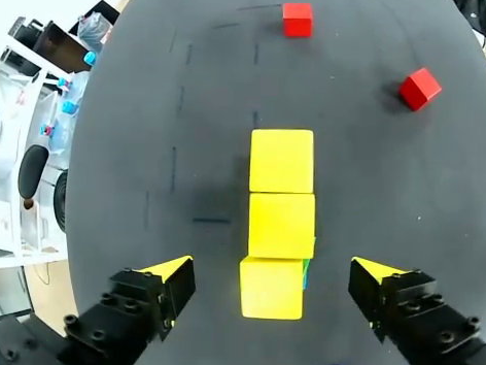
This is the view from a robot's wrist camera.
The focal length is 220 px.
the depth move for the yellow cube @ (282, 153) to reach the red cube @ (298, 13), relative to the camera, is farther
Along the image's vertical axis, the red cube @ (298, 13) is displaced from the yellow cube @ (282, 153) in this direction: up.
